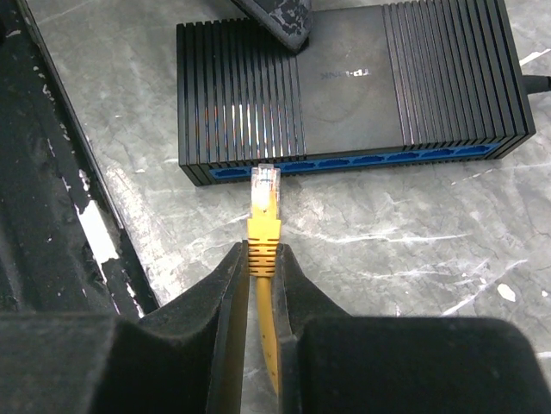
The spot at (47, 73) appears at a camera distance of 191 mm.
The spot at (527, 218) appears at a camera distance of 162 mm.
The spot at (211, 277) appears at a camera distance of 106 mm.
